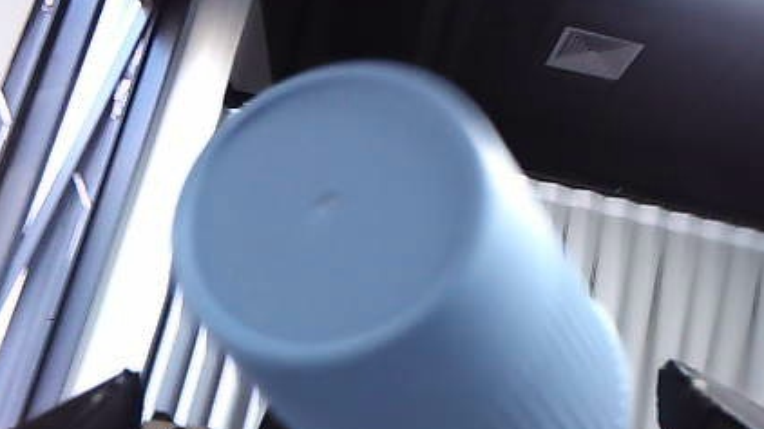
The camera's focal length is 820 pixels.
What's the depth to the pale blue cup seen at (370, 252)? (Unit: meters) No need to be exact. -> 0.12m
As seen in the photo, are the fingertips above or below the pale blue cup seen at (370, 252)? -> below
